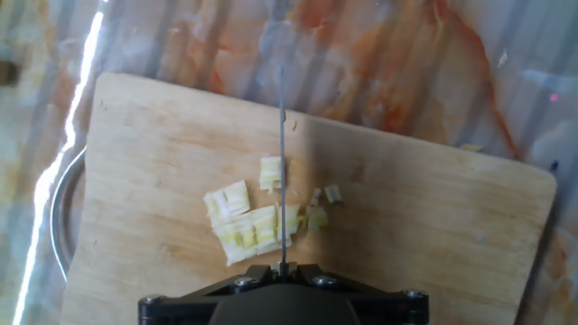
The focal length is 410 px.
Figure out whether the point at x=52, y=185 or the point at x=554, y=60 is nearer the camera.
point at x=554, y=60
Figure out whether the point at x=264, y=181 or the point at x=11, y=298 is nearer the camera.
point at x=264, y=181
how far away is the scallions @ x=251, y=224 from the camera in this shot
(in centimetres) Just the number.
29.9
